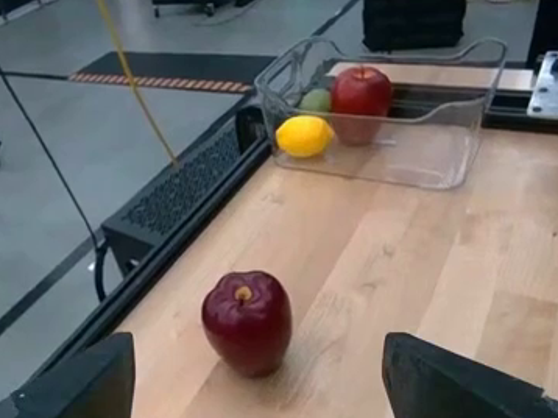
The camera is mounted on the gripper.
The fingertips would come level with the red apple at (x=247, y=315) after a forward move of 240 millimetres.
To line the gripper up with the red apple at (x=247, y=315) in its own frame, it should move 13 millimetres to the right and 97 millimetres down.
